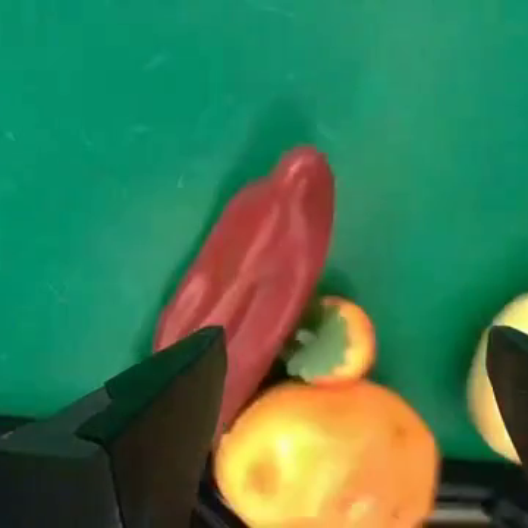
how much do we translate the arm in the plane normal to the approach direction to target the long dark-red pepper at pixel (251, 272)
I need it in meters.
Shift it 0.031 m to the left and 0.004 m up.

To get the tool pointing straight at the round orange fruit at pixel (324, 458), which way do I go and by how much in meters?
The move is 0.009 m to the left and 0.059 m down.

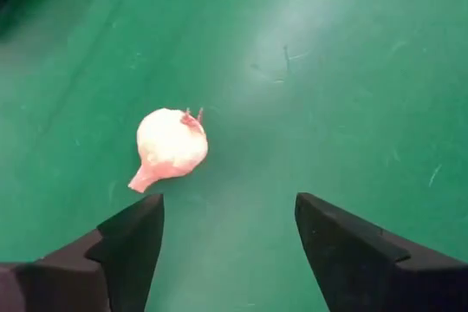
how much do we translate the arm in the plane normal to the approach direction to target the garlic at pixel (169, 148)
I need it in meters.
Shift it 0.032 m to the left and 0.007 m up.

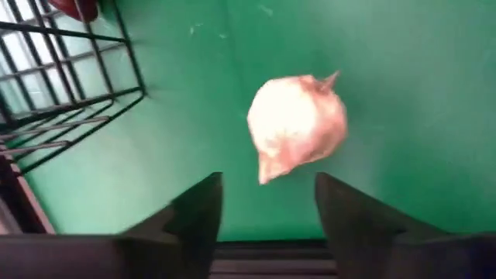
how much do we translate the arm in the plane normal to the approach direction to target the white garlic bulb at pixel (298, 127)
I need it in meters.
Shift it 0.010 m to the right and 0.026 m up.

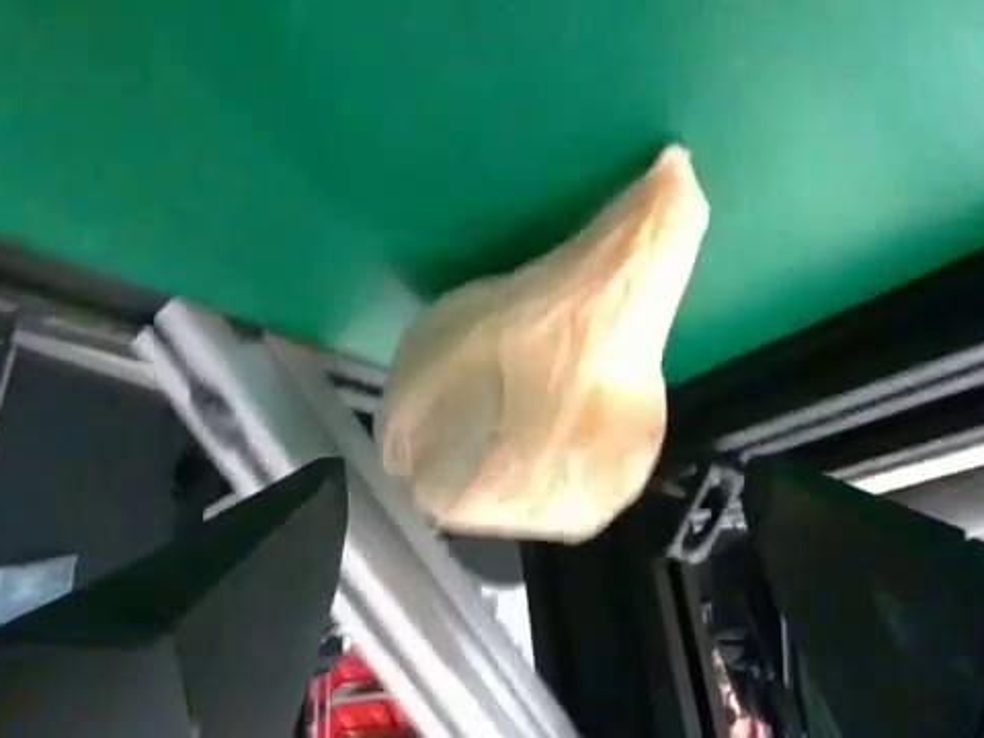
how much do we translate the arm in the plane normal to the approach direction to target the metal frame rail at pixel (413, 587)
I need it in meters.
Shift it 0.026 m to the left and 0.026 m down.

